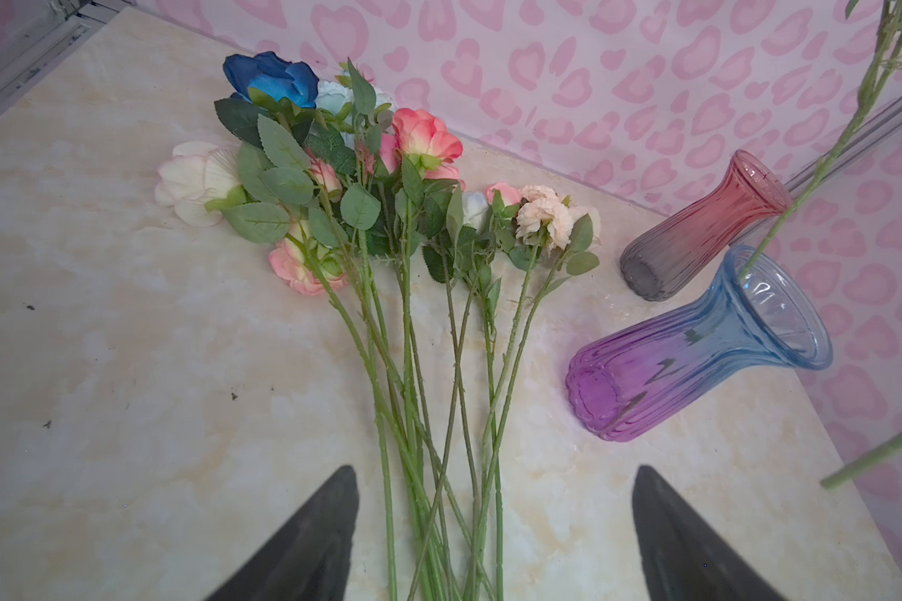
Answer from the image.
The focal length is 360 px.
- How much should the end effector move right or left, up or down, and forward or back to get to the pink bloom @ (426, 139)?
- Left: 70 mm, then up: 43 mm, then forward: 373 mm
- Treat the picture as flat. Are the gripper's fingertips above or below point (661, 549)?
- Above
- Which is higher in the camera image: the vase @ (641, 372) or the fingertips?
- The vase @ (641, 372)
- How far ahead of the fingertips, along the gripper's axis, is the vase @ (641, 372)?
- Approximately 201 mm
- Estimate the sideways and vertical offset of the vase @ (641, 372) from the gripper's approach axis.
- Right: 144 mm, then down: 133 mm
